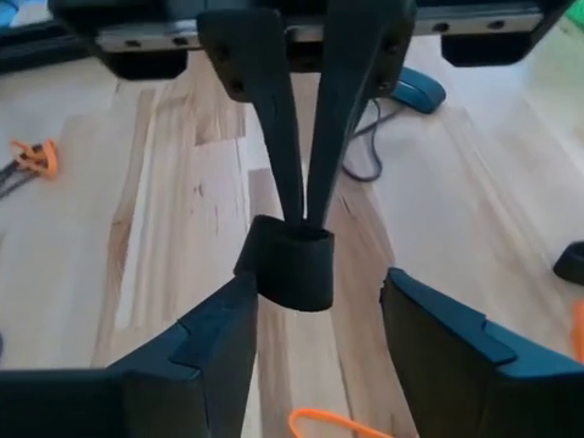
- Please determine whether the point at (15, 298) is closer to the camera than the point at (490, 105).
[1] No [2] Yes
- 2
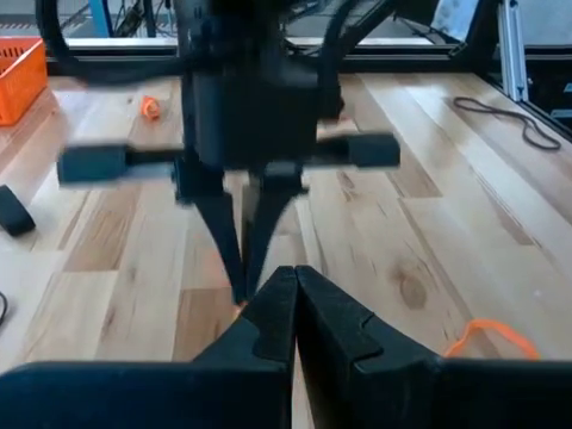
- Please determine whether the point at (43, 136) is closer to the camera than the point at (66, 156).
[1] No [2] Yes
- 1
